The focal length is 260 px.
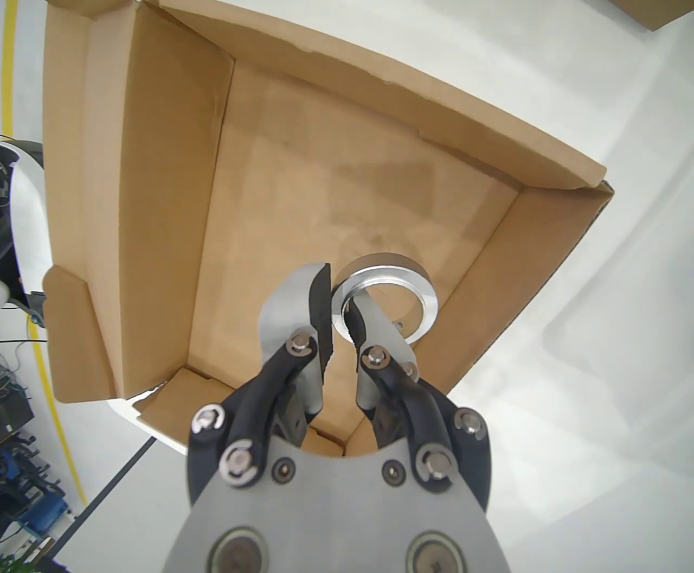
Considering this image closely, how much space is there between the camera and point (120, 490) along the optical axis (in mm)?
480

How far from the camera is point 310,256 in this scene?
0.674 feet

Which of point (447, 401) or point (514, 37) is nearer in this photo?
point (447, 401)

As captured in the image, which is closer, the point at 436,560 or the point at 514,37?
the point at 436,560

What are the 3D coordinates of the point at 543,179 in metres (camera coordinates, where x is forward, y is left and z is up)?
(0.122, -0.101, 0.054)

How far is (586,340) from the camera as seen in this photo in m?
0.183

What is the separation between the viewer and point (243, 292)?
0.774 feet

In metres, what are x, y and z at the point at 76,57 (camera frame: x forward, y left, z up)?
(0.222, 0.260, 0.231)

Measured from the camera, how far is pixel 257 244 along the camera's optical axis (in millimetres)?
214

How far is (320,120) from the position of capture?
165 mm

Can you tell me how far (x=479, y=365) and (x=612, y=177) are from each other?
156 millimetres

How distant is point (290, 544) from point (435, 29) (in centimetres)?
22.7

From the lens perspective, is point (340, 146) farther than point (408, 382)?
Yes

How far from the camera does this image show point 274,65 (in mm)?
146

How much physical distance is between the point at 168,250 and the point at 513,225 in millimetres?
243

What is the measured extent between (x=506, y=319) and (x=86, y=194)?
38.2cm

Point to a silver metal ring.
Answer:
[384,303]

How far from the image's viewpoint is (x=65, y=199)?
0.284 metres
